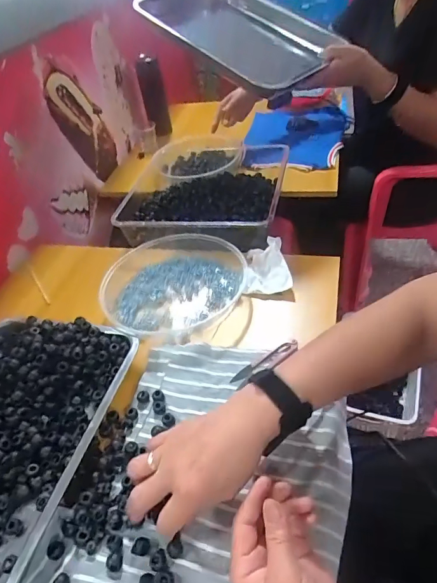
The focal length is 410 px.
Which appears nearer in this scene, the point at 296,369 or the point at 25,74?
the point at 296,369

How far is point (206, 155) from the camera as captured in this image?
1.05 m

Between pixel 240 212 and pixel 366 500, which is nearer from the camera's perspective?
pixel 366 500

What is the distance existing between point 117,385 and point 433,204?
0.89m

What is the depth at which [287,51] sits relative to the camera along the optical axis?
82.0 centimetres

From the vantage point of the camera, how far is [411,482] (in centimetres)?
44.4

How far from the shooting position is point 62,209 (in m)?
0.91

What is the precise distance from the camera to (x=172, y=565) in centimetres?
37.7

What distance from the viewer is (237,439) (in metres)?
0.36

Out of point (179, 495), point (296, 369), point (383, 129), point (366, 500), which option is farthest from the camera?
point (383, 129)

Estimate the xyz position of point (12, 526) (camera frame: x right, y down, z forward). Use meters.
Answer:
(-0.211, 0.241, 0.414)

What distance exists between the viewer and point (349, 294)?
47.83 inches

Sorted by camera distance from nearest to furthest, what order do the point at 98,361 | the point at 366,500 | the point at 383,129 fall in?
the point at 366,500 → the point at 98,361 → the point at 383,129

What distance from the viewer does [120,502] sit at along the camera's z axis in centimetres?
41.6

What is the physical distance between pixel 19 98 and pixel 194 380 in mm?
631

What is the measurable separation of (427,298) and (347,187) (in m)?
0.86

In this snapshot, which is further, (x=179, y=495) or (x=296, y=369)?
(x=296, y=369)

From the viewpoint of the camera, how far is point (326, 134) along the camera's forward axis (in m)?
1.10

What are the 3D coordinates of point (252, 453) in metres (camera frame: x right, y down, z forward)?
(0.030, 0.145, 0.362)

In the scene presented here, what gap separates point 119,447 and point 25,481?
10.4 centimetres

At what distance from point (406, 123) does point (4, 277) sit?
3.171 ft

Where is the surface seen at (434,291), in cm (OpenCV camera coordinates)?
(19.1, 0.0, 36.0)

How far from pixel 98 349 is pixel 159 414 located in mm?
122
